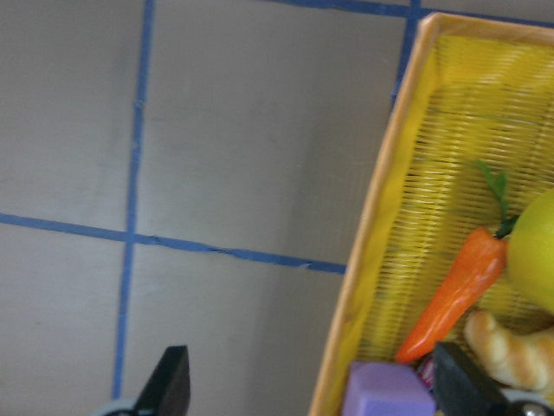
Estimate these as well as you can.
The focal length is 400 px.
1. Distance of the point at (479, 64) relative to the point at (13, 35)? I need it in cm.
Just about 42.1cm.
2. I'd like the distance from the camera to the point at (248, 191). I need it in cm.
38.3cm.
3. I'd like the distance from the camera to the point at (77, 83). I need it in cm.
38.3cm.
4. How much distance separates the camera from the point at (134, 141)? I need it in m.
It's roughly 0.386m from the lens.
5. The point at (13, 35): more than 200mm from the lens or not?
Yep.
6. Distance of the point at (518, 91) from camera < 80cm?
Yep.
